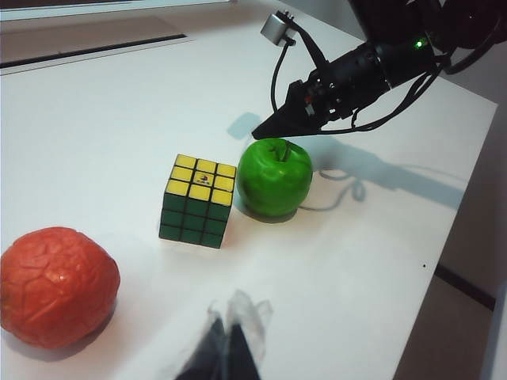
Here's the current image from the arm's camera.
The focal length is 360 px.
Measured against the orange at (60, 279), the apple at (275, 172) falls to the right in the image.
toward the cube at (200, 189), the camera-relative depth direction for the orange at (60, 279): farther
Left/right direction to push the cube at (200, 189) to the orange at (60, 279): left.
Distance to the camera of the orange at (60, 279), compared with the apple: closer.
